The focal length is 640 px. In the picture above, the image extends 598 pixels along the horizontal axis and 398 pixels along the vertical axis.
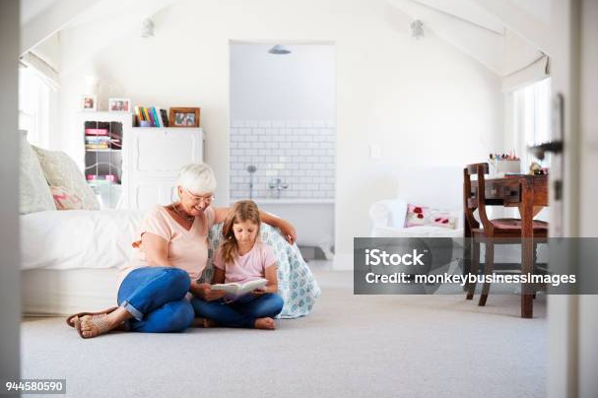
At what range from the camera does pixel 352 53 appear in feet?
19.8

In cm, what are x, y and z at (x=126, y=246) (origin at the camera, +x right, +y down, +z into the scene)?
(-92, 26, 344)

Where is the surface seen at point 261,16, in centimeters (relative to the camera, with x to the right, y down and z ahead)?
(-35, -170, 600)

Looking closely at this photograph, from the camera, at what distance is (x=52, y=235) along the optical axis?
11.2ft

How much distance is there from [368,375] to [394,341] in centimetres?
63

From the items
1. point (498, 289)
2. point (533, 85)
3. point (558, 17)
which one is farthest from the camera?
point (533, 85)

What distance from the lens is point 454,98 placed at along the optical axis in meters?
6.07

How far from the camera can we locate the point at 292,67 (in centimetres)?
830

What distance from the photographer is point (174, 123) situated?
5.86 m

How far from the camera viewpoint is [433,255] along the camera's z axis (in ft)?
16.9

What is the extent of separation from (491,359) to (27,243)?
237cm

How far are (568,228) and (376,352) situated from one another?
1.51m

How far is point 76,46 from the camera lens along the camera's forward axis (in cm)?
580

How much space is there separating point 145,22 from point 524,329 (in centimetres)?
433

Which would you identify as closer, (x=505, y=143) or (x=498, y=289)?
(x=498, y=289)

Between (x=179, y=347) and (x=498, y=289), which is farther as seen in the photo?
(x=498, y=289)

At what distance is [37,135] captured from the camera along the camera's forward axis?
5.55 m

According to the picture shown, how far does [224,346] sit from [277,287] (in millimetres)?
546

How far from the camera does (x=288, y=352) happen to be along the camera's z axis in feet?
8.61

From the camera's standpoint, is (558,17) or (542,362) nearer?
(558,17)

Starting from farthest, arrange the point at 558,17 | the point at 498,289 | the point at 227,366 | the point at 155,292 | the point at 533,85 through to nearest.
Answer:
the point at 533,85, the point at 498,289, the point at 155,292, the point at 227,366, the point at 558,17

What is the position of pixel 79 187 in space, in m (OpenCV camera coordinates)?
(-1.48, -0.08, 4.33)

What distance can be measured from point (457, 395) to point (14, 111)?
153 cm
